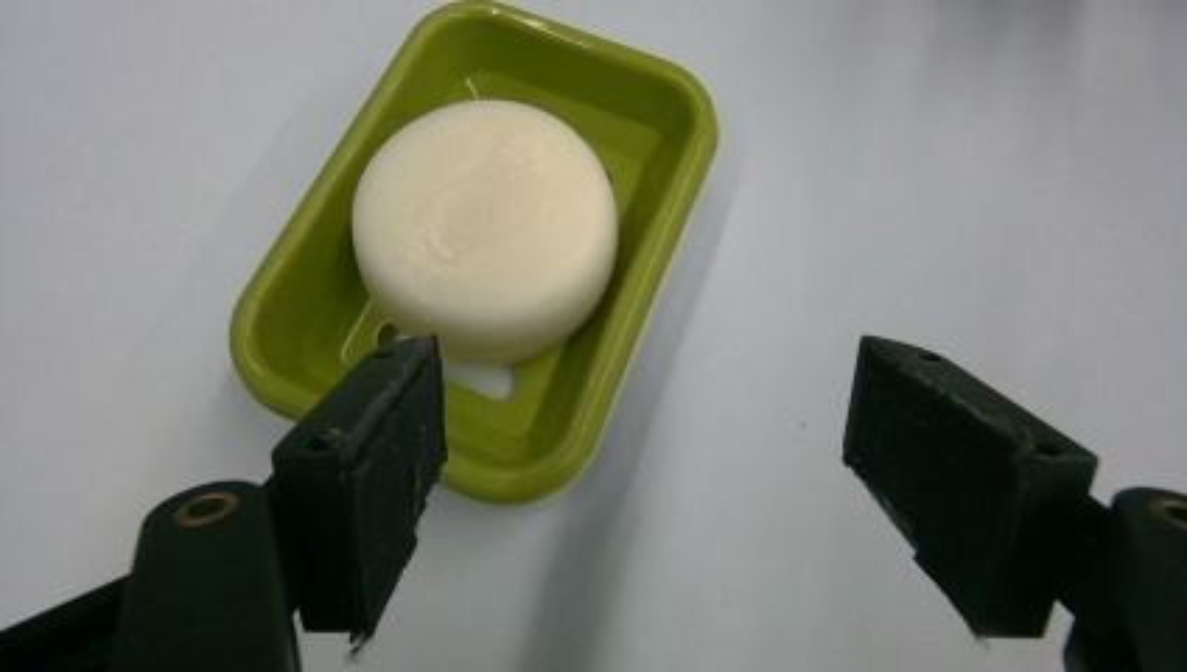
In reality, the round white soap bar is 6.4 cm wide.
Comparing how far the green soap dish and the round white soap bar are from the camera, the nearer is the round white soap bar.
